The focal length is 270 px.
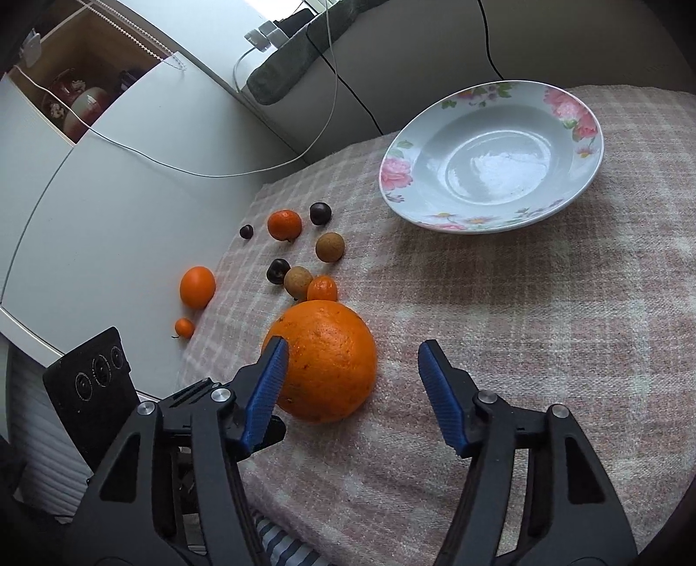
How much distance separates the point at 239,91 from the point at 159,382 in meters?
0.62

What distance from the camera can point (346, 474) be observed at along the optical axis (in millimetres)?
129

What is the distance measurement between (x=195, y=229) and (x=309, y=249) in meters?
0.29

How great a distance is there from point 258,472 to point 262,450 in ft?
0.07

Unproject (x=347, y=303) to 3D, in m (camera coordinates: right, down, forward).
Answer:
(-0.002, 0.022, 0.207)

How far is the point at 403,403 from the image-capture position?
135 millimetres

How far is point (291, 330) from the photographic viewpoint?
0.447 feet

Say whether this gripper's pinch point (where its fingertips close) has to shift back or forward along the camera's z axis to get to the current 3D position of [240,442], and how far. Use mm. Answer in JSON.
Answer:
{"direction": "back", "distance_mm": 68}

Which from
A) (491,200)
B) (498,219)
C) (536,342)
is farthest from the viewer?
(491,200)

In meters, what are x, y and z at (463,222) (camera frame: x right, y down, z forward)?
(0.064, -0.030, 0.140)

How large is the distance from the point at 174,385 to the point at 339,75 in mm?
623

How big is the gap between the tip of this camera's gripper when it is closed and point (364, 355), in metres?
0.008

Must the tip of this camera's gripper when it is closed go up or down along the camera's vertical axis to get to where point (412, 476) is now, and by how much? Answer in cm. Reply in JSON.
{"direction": "down", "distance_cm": 6.7}

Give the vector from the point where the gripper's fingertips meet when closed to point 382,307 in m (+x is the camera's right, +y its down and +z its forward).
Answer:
(0.021, -0.014, 0.055)

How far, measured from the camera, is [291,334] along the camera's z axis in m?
0.14

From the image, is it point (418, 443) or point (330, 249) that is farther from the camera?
point (330, 249)

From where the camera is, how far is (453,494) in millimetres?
89

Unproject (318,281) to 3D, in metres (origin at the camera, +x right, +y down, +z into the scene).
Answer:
(-0.025, 0.005, 0.213)

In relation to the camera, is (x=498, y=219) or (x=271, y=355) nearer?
(x=271, y=355)

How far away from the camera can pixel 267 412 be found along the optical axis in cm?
8.4

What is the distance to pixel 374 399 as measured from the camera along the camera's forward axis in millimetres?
148

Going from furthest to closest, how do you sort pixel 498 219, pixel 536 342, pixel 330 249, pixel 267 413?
pixel 330 249 → pixel 498 219 → pixel 536 342 → pixel 267 413

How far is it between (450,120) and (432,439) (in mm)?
251

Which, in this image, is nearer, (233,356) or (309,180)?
(233,356)

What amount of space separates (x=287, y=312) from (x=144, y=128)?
0.49 m

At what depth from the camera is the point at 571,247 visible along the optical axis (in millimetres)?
113

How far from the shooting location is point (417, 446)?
0.383 ft
